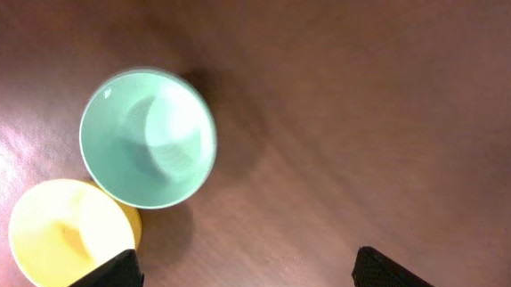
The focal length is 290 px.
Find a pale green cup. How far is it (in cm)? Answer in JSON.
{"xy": [148, 134], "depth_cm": 30.4}
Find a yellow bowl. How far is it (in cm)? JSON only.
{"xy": [73, 227], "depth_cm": 32.2}
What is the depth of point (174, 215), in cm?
31.7
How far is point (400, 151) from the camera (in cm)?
30.1
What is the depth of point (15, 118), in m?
0.31
